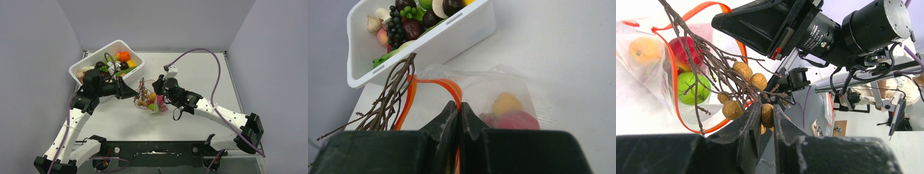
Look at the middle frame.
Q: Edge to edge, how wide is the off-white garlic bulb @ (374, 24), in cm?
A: I'd put it at 4.6 cm.
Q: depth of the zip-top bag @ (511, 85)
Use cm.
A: About 36.8 cm from the camera.
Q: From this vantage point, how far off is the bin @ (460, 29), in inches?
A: I'd estimate 13.9 in.
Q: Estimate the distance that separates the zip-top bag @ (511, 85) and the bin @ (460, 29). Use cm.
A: My estimate is 17.4 cm.
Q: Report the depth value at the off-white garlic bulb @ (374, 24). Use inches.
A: Roughly 20.7 in.
